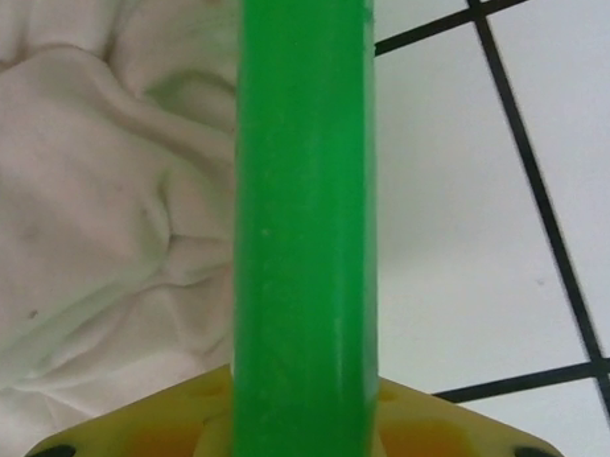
Is the crumpled white t-shirt seen at (36,172) less than 0.1 m away from where the picture was taken?
No.

From this vantage point, how far off is pixel (120,49)? Reply in plain English.
Relative to the camera, pixel (120,49) sits at a depth of 0.164 m.

How far does pixel (489,45) lie from the point of view of this shot? Reply in plain English.
The camera sees pixel (489,45) at a depth of 0.143 m.

